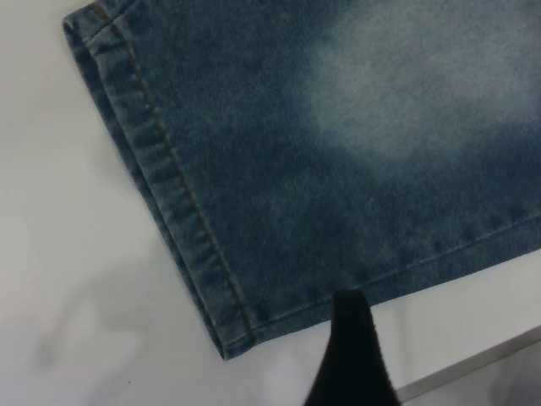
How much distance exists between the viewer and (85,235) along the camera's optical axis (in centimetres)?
25.5

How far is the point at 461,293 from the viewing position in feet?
0.88

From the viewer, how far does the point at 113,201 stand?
0.840ft

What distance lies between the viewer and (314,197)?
9.76 inches

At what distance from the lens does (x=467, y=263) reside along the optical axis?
0.26 meters

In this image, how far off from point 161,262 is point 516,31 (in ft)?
0.67

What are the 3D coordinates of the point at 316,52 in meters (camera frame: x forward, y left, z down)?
(0.246, -0.019, -0.074)

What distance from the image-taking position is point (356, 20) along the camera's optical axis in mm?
247

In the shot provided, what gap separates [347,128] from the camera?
0.814 feet

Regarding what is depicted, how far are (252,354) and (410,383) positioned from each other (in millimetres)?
83

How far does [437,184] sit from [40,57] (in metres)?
0.20

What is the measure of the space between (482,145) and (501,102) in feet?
0.07

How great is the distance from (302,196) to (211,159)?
0.05 m

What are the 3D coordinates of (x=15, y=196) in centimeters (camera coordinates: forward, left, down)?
(25.4, 12.6, -0.6)

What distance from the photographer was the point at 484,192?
255mm

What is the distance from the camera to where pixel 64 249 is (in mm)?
255

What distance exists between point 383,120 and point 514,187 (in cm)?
7.3

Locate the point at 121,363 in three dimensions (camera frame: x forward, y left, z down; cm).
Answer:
(25.8, 7.7, 7.7)
